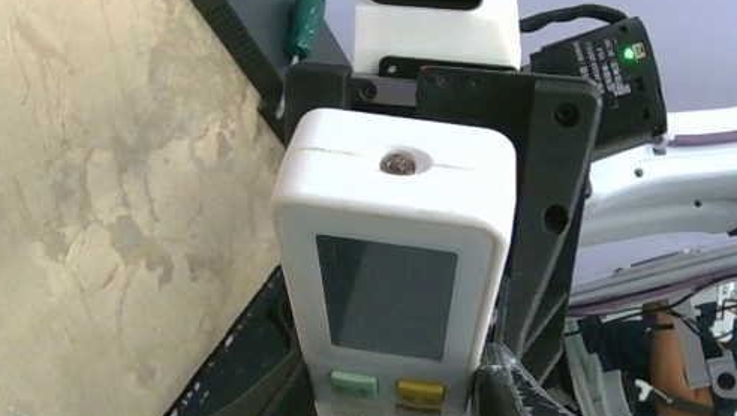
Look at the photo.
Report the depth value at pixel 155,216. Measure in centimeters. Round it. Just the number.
39
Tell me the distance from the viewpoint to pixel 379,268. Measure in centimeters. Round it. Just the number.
10
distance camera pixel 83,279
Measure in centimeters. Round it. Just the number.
33
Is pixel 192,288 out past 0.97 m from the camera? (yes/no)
no
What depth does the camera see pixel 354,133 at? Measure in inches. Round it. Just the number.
4
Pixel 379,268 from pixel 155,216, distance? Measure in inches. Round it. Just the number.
13
